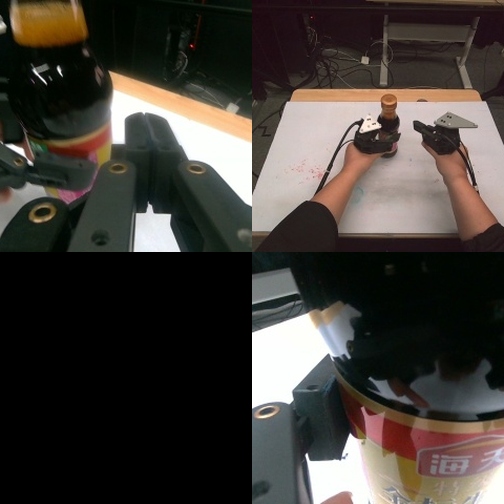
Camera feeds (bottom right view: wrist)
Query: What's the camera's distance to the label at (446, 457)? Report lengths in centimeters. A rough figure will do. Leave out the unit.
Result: 7
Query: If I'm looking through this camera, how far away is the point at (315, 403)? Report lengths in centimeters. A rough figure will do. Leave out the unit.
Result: 8
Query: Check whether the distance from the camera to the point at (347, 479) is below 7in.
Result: No
